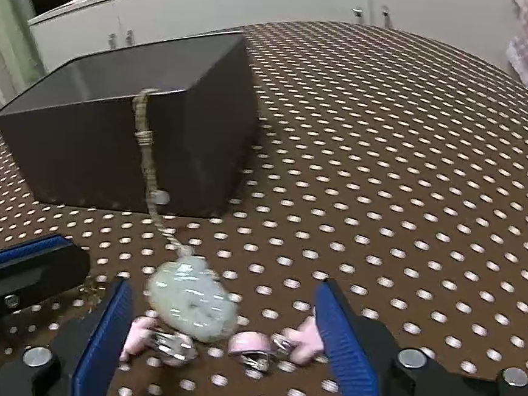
> the pale jade-like pendant at (187, 295) broader than 1.5 cm
a. No
b. Yes
b. Yes
